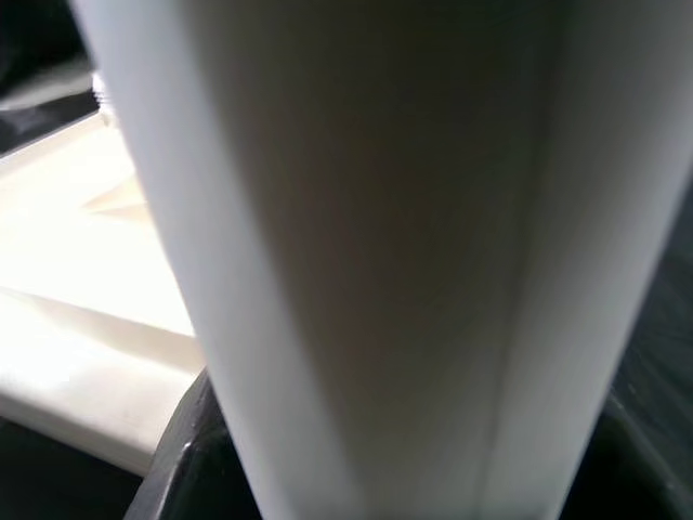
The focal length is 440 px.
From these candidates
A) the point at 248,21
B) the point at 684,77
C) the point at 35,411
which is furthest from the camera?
the point at 35,411

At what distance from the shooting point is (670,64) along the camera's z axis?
0.180ft

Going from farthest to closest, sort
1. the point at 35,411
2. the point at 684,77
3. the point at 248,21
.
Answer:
the point at 35,411, the point at 684,77, the point at 248,21

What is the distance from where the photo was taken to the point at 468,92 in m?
0.041

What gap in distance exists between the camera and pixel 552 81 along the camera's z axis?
0.139 ft

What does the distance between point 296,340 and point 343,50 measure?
0.033 metres

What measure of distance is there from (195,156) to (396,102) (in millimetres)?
24

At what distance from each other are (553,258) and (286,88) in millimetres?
36

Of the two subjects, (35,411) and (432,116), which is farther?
(35,411)

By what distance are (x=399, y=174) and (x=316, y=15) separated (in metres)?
0.016

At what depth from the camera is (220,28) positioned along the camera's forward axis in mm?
42

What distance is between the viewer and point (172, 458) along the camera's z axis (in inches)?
2.32

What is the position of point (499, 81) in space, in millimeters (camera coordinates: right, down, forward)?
(14, -16, 41)

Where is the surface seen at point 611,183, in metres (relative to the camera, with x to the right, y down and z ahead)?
(0.048, -0.013, 0.079)

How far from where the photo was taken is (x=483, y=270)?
0.048m

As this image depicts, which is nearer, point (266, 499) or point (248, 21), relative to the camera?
point (248, 21)

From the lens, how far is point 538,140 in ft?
0.146

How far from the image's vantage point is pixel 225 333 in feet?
0.193

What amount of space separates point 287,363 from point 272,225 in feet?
0.061

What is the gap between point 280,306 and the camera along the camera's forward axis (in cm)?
5.2

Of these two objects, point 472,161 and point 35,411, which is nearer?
point 472,161

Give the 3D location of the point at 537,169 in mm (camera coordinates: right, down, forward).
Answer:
(20, -9, 46)

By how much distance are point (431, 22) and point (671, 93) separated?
44 millimetres
